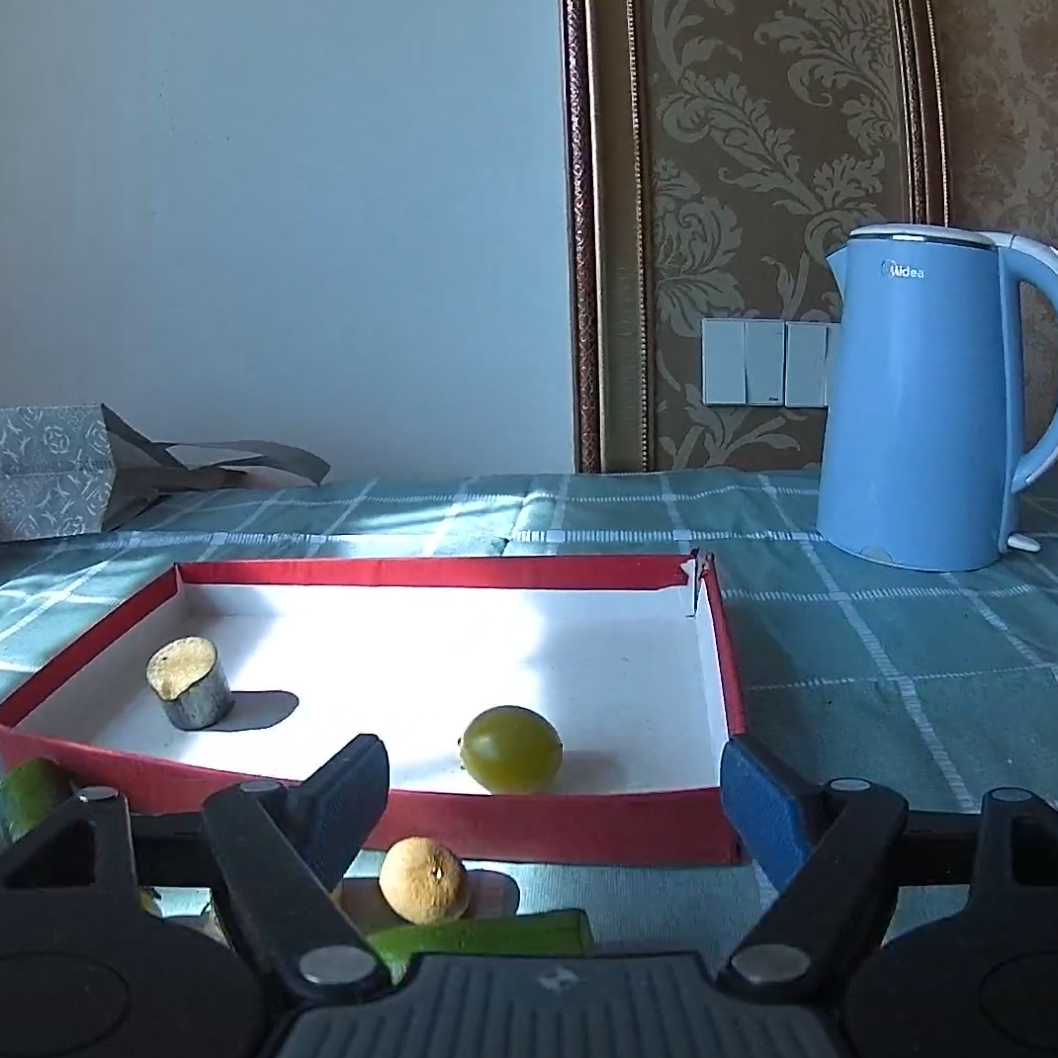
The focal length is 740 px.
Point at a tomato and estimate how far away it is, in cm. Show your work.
Pixel: (511, 749)
Edge pixels: (459, 749), (563, 749)
Size in the image = 563 - 459 = 104 px
Real size: about 3.6 cm
Depth = focal length * real size / size in the image = 740 * 3.6 / 104 = 25.6 cm
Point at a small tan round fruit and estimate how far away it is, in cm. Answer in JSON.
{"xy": [423, 882], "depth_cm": 20.6}
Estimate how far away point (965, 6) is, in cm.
60.2
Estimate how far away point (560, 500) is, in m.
0.63
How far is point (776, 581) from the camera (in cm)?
45.7
